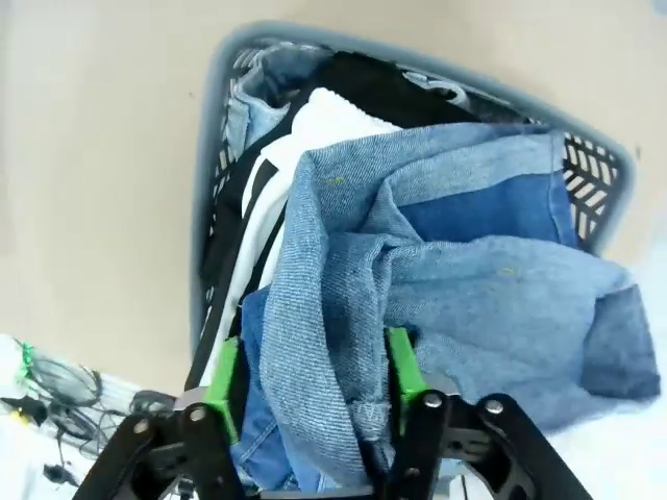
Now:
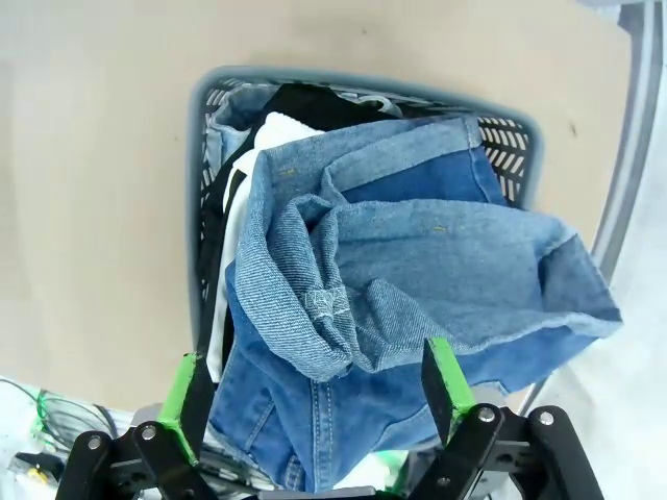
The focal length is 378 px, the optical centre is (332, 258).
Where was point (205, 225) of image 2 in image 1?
[217, 219]
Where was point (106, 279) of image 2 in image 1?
[100, 243]
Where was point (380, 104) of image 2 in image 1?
[453, 94]
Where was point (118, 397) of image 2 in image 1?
[105, 362]
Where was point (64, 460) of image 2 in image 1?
[47, 407]
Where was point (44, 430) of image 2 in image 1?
[28, 376]
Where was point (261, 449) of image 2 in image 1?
[257, 463]
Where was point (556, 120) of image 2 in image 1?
[623, 139]
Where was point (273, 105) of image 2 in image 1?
[322, 79]
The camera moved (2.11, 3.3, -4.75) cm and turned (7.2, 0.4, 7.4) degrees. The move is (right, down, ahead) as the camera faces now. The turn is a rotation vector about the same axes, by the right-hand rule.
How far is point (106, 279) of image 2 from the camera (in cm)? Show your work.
Same point in image 1: (100, 243)
Lens distortion: too large to triangulate
Depth ≈ 38.4 cm
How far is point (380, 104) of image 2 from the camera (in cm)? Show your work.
Same point in image 1: (453, 94)
Lens distortion: too large to triangulate
Depth ≈ 24.9 cm
